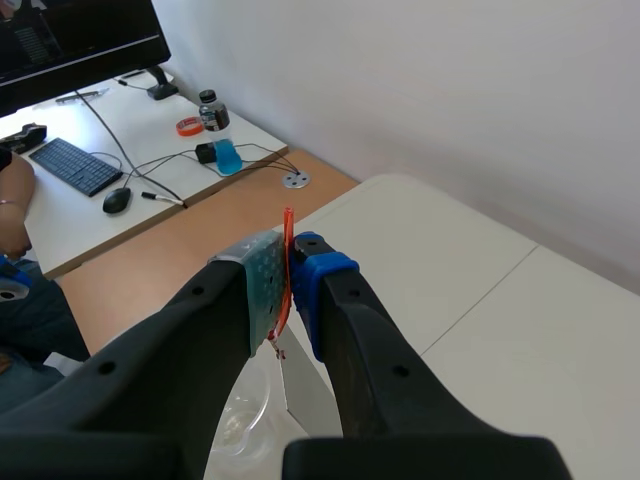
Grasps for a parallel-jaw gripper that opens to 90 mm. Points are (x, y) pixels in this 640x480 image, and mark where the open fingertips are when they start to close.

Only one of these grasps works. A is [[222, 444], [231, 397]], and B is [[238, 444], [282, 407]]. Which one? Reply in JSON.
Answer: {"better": "B", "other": "misses"}

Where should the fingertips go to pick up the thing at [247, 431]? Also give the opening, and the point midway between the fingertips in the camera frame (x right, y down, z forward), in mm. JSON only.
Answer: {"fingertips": [[245, 415], [268, 437]], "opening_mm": 34, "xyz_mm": [-69, 188, 389]}

